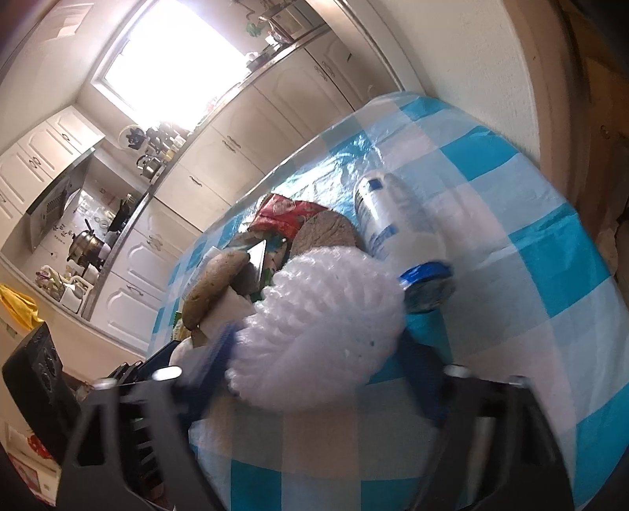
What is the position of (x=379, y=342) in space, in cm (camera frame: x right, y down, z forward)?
(2.7, 3.4, 9.5)

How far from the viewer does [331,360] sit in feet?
0.312

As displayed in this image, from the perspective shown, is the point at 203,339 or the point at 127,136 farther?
the point at 127,136

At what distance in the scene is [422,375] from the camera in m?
0.074

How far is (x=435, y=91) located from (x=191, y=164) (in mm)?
1798

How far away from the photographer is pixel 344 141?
0.953ft

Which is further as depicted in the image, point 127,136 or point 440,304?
point 127,136

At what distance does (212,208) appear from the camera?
1.879m

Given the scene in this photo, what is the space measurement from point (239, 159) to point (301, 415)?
5.815 ft

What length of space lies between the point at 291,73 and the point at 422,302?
1611 millimetres

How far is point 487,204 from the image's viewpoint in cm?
12.7

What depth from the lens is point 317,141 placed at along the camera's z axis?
31.9cm

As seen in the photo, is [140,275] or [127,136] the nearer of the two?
[140,275]

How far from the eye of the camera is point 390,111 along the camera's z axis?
0.258m

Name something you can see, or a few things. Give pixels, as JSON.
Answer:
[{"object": "white foam fruit net", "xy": [319, 334]}]

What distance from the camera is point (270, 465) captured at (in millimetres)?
117

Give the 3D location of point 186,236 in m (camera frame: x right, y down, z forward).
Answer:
(-1.106, -0.218, 1.865)

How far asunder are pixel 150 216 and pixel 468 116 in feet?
6.711
